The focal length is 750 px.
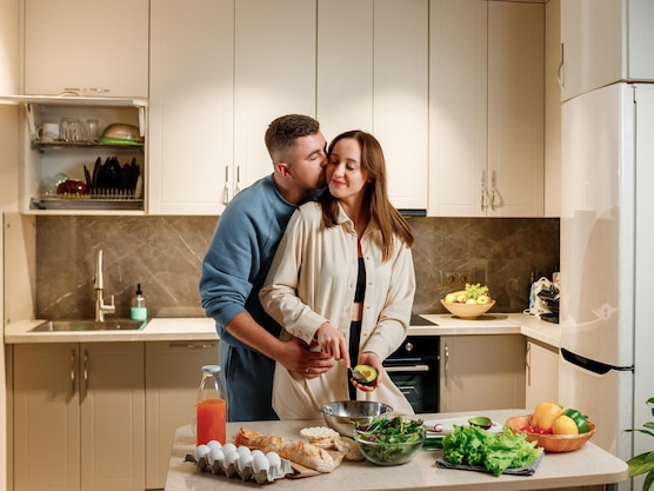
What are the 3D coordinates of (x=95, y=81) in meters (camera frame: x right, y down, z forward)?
(-1.16, -0.82, 3.77)

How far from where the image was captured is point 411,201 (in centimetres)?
401

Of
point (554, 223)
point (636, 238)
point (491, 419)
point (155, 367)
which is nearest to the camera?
point (491, 419)

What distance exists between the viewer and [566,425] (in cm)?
189

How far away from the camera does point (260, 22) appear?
386 centimetres

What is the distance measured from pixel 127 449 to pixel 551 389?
209cm

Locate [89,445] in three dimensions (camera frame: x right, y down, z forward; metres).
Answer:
(-1.15, 0.97, 3.65)

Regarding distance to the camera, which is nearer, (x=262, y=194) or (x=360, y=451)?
(x=360, y=451)

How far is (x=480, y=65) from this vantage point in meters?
4.06

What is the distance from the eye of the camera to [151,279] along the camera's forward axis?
4.19 meters

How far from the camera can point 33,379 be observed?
3606mm

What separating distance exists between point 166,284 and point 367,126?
1417 mm

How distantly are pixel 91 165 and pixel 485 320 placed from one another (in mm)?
2286

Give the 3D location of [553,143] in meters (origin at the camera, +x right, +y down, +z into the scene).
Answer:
(1.22, -0.55, 4.01)

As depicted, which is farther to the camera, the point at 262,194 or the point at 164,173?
the point at 164,173

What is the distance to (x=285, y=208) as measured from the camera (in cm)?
249

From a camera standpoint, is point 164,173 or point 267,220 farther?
point 164,173

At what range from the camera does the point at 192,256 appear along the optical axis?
165 inches

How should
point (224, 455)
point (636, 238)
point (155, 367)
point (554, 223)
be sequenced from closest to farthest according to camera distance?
1. point (224, 455)
2. point (636, 238)
3. point (155, 367)
4. point (554, 223)

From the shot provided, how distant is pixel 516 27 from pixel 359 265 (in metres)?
2.33

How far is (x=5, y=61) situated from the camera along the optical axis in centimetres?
355

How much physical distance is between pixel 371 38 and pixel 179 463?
276 centimetres

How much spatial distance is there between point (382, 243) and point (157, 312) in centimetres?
216
